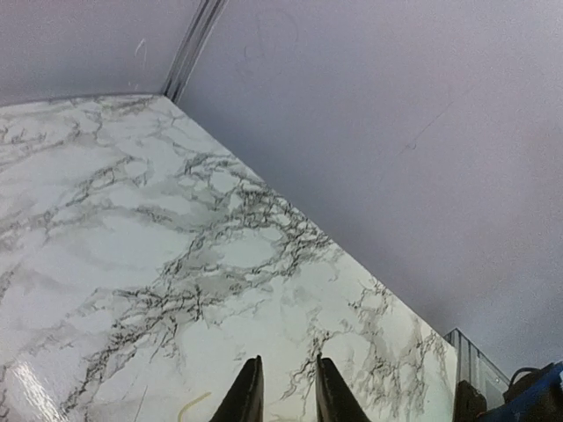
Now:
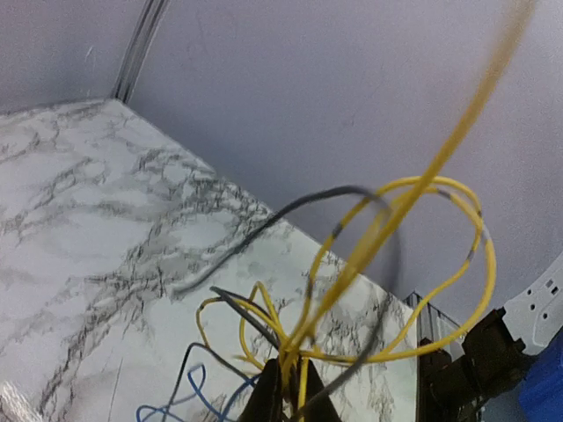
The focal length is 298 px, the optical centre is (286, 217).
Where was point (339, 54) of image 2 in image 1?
[406, 70]
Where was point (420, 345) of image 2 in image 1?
[458, 387]
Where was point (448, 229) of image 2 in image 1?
[501, 267]
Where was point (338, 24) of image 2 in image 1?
[406, 37]
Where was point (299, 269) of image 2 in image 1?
[346, 298]
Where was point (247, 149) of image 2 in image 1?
[300, 163]
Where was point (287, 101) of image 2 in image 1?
[347, 115]
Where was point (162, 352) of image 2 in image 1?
[192, 382]
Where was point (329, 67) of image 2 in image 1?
[394, 83]
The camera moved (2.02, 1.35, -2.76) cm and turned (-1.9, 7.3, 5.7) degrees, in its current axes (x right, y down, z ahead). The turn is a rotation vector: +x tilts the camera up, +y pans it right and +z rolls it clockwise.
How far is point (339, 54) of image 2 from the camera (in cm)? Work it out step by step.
Same point in image 1: (406, 70)
Lens distortion: too large to triangulate
Estimated depth ≈ 40.6 cm
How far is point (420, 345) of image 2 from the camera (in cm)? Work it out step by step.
Same point in image 1: (458, 387)
Lens distortion: too large to triangulate
Estimated depth ≈ 39.0 cm
